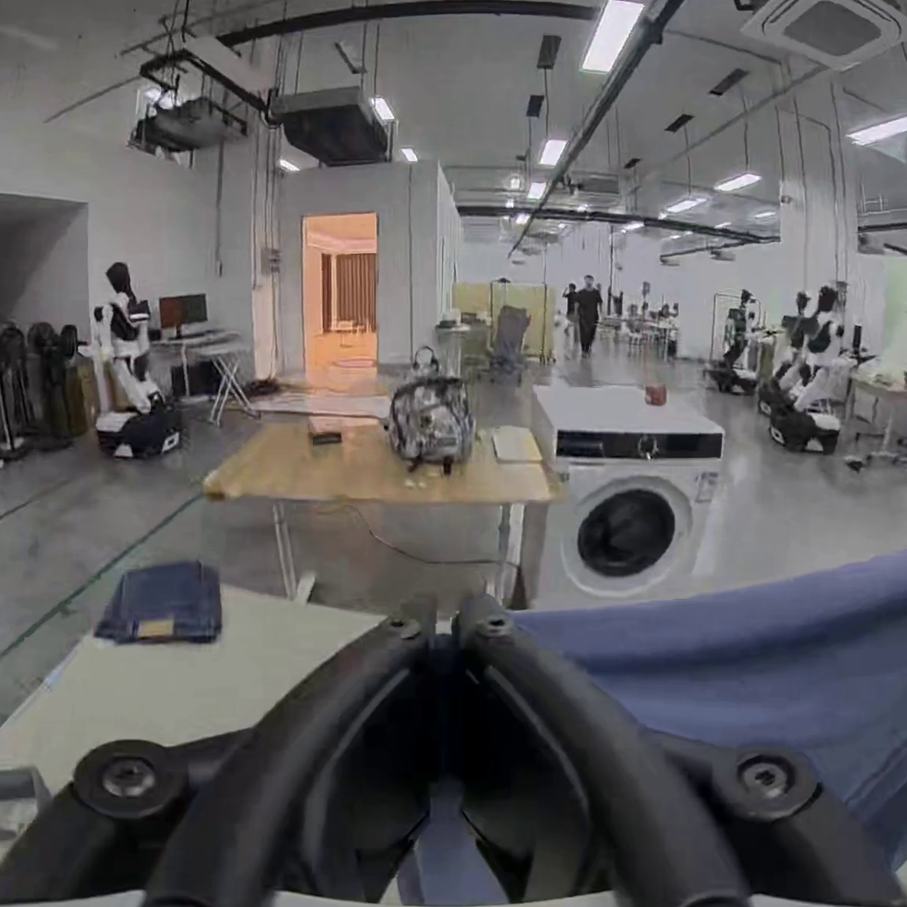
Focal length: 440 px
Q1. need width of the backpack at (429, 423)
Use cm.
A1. ~29.7 centimeters.

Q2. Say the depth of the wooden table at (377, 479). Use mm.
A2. ~1211 millimeters.

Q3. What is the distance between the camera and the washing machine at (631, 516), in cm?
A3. ~137.1 centimeters.

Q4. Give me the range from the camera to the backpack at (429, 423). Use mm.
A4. ~1281 millimeters.

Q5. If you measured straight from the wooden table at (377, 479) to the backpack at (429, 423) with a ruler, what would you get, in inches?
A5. ~8.7 inches.

